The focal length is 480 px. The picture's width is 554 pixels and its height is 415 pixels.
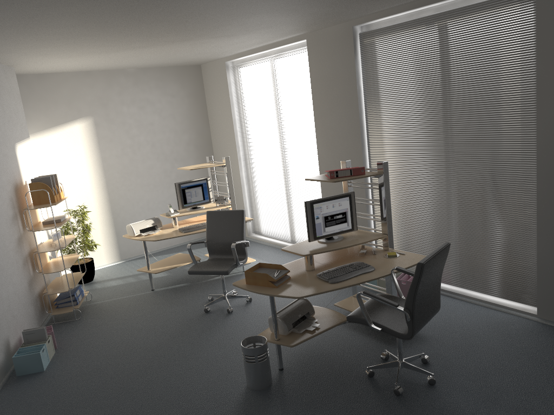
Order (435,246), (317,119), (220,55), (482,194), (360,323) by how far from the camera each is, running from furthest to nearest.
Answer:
(220,55)
(317,119)
(435,246)
(482,194)
(360,323)

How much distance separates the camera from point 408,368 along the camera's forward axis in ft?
12.2

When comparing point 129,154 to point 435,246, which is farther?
point 129,154

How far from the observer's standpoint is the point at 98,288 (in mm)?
6616

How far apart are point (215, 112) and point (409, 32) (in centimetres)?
411

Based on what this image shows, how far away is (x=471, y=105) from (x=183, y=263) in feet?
13.0

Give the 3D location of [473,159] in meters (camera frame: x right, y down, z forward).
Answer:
(1.88, -0.46, 4.60)

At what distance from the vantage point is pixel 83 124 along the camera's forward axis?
7.18m

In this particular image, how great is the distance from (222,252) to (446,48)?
10.5 feet

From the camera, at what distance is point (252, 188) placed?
7875 millimetres

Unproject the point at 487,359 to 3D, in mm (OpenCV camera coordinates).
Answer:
(1680, 1217, 3834)

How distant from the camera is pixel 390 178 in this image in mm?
5480

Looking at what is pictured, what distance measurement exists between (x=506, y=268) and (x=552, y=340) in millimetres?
789

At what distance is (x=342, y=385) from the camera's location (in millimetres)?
3717

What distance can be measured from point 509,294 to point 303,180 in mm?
3094

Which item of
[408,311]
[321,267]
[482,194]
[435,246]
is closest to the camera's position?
[408,311]

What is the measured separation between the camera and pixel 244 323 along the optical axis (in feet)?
16.4

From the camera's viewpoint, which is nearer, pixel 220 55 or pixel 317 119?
pixel 317 119

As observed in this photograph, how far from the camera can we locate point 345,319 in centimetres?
420

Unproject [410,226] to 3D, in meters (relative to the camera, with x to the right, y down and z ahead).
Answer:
(1.50, 0.22, 5.38)

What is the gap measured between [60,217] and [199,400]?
3117 millimetres

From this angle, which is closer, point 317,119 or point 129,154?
point 317,119

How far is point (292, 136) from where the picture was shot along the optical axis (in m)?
6.76
